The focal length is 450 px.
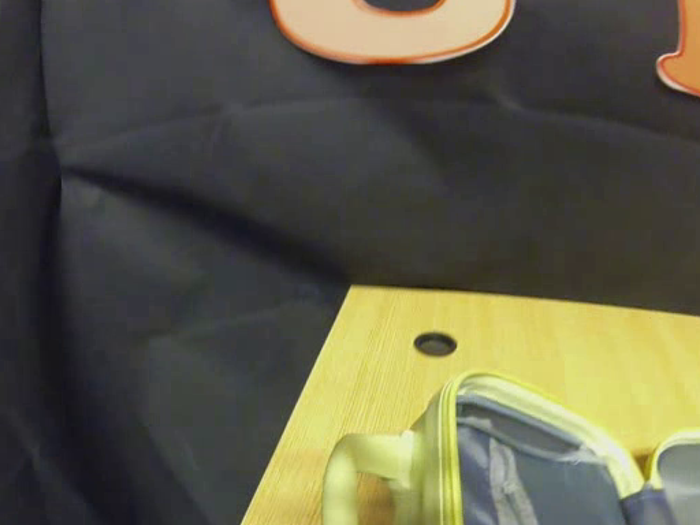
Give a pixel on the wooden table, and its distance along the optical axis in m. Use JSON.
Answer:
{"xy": [647, 357], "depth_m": 0.497}

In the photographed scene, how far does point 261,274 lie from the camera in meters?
0.673

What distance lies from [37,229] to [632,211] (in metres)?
0.831

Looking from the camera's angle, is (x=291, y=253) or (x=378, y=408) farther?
(x=291, y=253)

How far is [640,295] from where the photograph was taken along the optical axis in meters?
0.564

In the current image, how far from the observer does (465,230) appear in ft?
1.934

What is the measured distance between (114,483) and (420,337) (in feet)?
1.946

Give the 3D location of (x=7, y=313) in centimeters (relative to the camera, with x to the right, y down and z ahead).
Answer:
(-46.5, 4.7, 45.3)

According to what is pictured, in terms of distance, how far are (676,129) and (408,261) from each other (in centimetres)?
44.7

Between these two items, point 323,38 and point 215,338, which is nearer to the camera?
point 323,38

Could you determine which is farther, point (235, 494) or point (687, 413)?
point (235, 494)

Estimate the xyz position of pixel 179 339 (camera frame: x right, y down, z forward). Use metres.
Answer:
(-0.276, 0.132, 0.651)

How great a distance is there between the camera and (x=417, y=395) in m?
0.460

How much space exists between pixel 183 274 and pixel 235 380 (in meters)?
0.222

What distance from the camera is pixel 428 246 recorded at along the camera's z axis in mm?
619

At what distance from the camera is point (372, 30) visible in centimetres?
44.0

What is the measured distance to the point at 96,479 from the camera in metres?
0.542

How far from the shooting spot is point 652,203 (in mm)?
480
